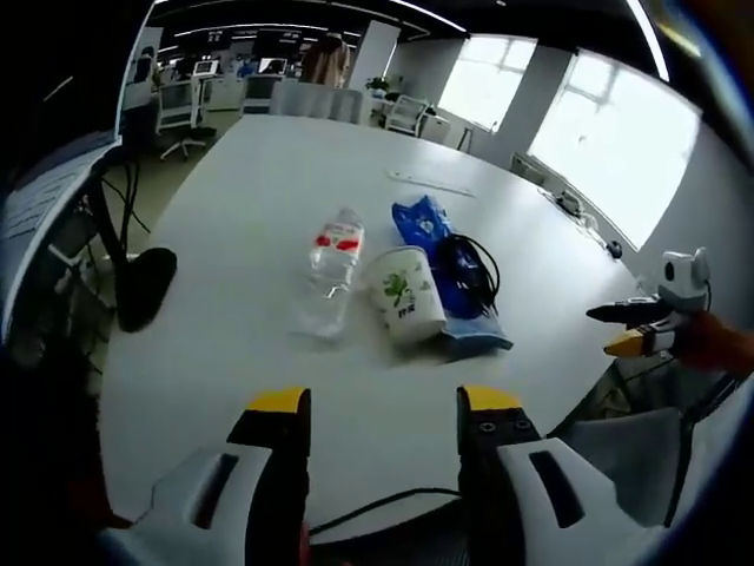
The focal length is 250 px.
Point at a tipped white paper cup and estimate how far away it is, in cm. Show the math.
Location: (404, 294)
Endpoints: (389, 250), (418, 340)
Span in the image = √((418 - 389)² + (340 - 250)²) = 95 px
True span ≈ 9.1 cm
Depth = focal length × true span / span in the image = 250 × 9.1 / 95 = 23.9 cm
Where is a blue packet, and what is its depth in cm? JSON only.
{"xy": [440, 231], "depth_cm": 34.9}
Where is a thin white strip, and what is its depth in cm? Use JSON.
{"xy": [430, 184], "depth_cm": 59.8}
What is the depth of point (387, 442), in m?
0.17
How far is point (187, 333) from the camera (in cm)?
17.4
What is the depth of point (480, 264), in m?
0.33
